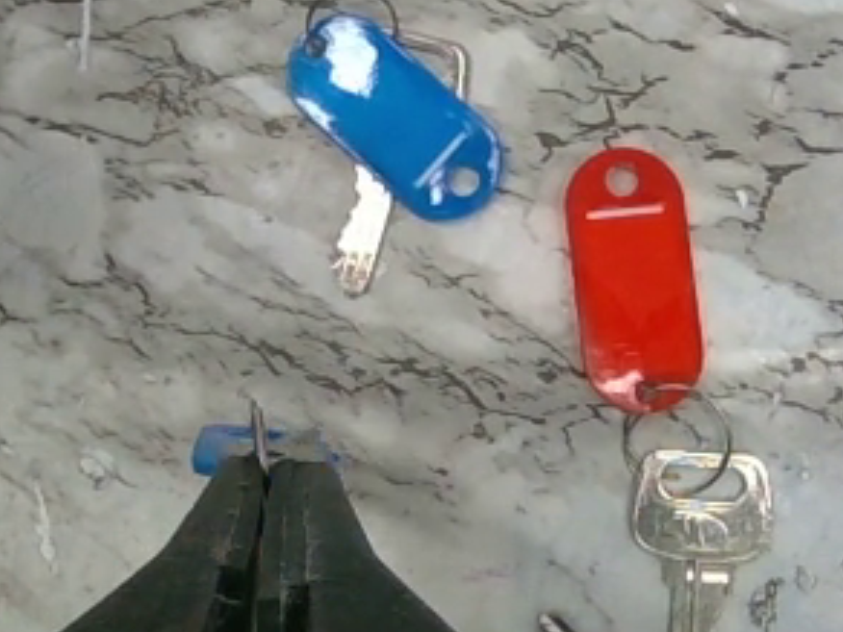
Toward the glossy blue-tagged key at column 362, row 88: must the red-tagged key at column 625, row 203 shift left or right in the frame? left
Looking at the frame, which way is the red-tagged key at column 625, row 203 from the glossy blue-tagged key at column 362, row 88, up or down? down
Is the red-tagged key at column 625, row 203 under 0.4 inches across? Return a boolean. false
Is the glossy blue-tagged key at column 362, row 88 too broad to fit between fingers with a 2 inches opening? Return a boolean. false
